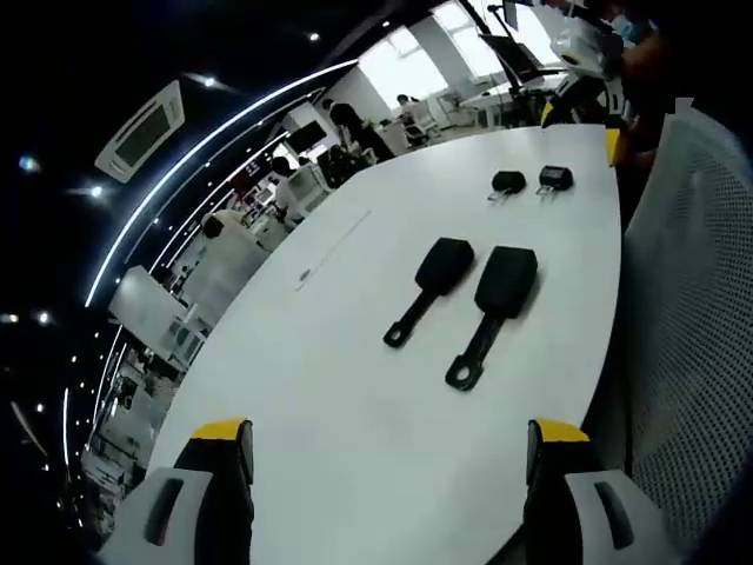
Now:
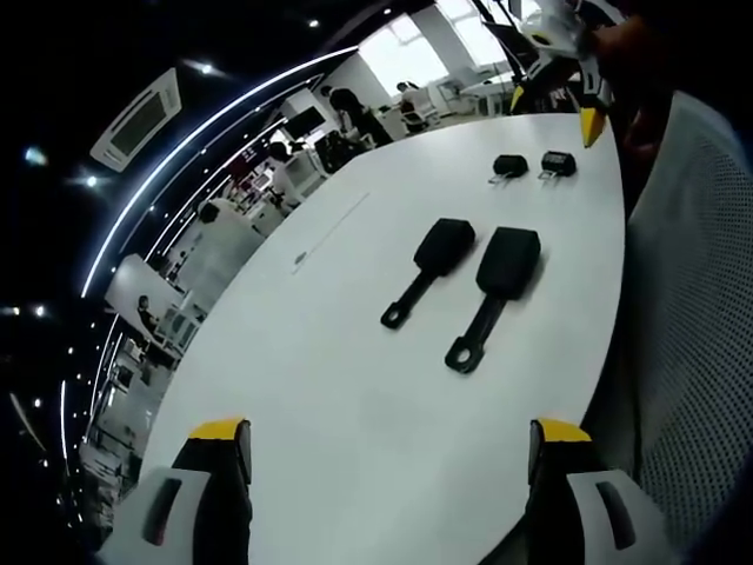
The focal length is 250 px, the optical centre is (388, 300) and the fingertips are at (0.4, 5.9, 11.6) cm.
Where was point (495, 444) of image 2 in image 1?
[494, 459]
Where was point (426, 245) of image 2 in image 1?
[427, 265]
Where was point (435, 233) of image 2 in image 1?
[435, 253]
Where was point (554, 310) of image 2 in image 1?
[550, 327]
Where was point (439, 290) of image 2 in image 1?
[439, 309]
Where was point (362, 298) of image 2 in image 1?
[365, 316]
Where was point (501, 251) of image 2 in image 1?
[499, 270]
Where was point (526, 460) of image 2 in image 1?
[524, 462]
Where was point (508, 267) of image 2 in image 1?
[505, 286]
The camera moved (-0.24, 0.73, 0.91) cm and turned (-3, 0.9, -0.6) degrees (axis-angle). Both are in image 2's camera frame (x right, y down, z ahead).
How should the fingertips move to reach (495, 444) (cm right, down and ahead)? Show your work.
In image 1: (494, 459)
Lens distortion: too large to triangulate
Depth by eye ≈ 15.1 cm
Right of the camera ≈ 8.0 cm
Down from the camera ≈ 10.7 cm
Offset = (right, down, depth) − fingertips = (8.0, 10.7, 15.1) − (0.4, 5.9, 11.6) = (7.6, 4.8, 3.5) cm
If I closed now, would that point be between the fingertips? no
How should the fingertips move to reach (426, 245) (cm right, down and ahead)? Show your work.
In image 1: (427, 265)
Lens distortion: small
Without the rotation = (427, 265) rotated by (3, -0.9, 0.6) degrees = (424, 252)
Parallax in y = 252 − 245 = 7 px, too small to triangulate
Depth by eye ≈ 29.5 cm
Right of the camera ≈ 4.6 cm
Down from the camera ≈ -6.7 cm
Offset = (right, down, depth) − fingertips = (4.6, -6.7, 29.5) − (0.4, 5.9, 11.6) = (4.2, -12.6, 17.9) cm
If I closed now, would that point be between the fingertips? no
